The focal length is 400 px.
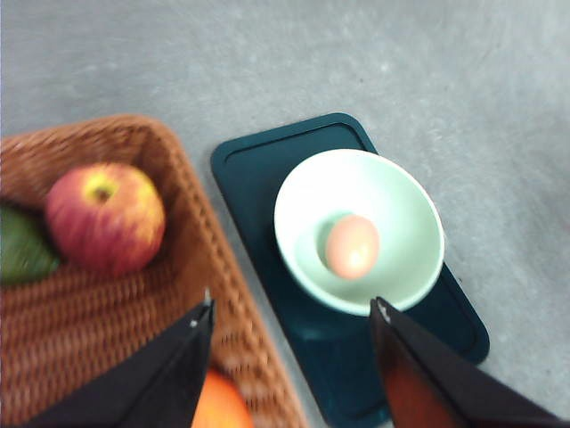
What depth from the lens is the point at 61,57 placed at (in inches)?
15.13

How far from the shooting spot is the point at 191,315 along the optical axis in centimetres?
11.4

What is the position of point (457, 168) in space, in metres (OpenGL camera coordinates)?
(0.176, 0.050, -0.444)

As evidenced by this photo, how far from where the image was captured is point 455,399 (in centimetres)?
7.5

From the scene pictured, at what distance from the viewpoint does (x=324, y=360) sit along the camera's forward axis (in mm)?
319

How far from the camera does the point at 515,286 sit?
396 mm

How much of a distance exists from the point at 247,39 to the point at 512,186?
13.28 inches

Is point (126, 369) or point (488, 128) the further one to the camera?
point (488, 128)

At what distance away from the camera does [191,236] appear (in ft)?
0.944

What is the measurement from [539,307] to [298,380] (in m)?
0.250

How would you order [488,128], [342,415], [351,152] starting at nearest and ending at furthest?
[342,415], [351,152], [488,128]

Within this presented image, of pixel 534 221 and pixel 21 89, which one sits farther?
pixel 534 221

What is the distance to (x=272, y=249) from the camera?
13.74 inches

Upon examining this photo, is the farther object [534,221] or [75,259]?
[534,221]

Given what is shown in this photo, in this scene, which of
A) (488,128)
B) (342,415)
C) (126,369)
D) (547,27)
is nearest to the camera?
(126,369)

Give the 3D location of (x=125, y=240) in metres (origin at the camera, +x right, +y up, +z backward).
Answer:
(-0.107, -0.017, -0.255)

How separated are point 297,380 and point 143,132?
21.9 centimetres

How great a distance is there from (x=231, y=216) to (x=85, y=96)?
6.90 inches

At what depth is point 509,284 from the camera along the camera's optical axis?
39.6cm

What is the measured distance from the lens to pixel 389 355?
0.106 metres

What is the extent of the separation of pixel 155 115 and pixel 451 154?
0.313 m

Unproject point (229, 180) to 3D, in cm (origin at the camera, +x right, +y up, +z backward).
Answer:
(-6.1, 3.0, -36.7)

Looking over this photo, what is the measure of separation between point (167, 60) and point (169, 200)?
0.186m
